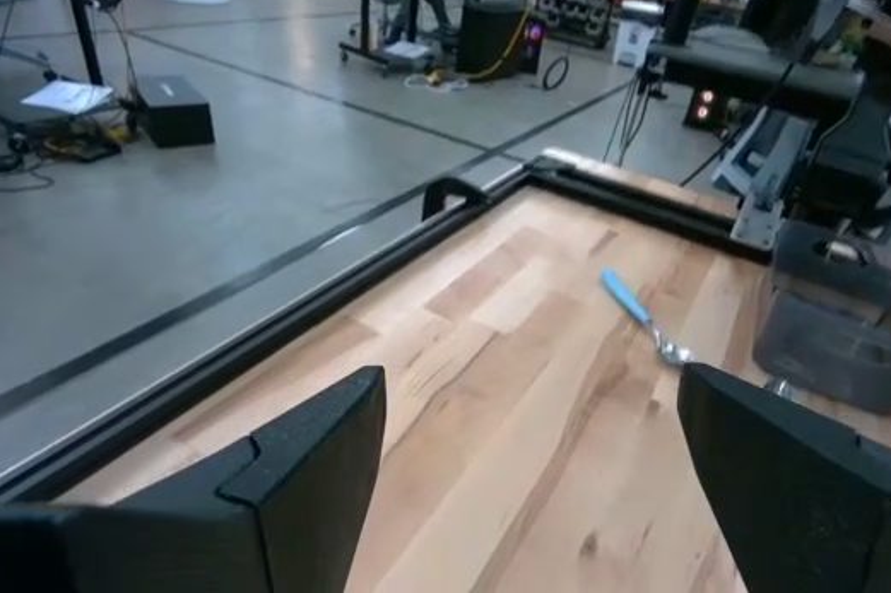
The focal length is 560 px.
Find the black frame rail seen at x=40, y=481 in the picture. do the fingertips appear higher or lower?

higher

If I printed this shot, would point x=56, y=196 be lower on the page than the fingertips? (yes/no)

no

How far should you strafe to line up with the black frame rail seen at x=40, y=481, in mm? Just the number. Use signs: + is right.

-263

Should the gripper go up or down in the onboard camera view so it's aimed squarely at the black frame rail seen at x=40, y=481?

down

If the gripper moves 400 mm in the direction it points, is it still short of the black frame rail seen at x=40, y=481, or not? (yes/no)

no

